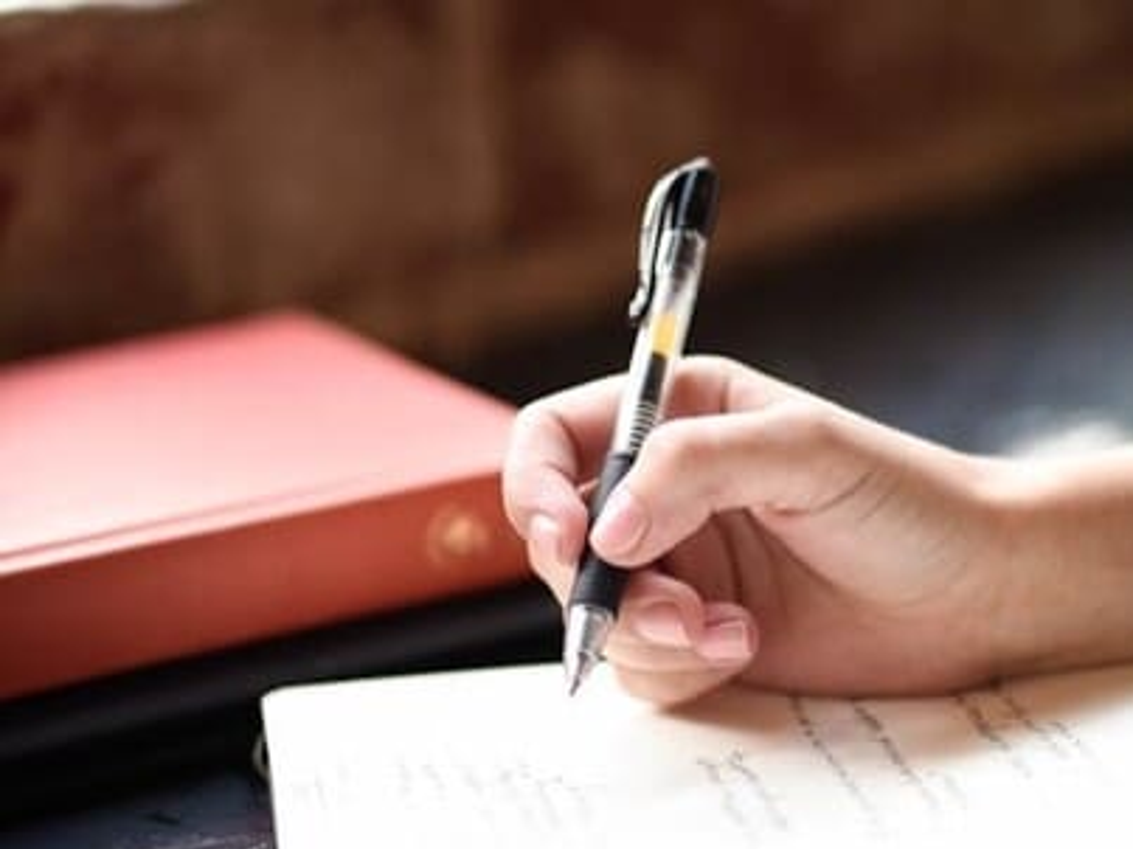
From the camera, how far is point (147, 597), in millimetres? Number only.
883
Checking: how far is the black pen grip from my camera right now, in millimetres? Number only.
852
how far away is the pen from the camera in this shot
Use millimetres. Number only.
877
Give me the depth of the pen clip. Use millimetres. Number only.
897
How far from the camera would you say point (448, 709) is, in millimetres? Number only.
868
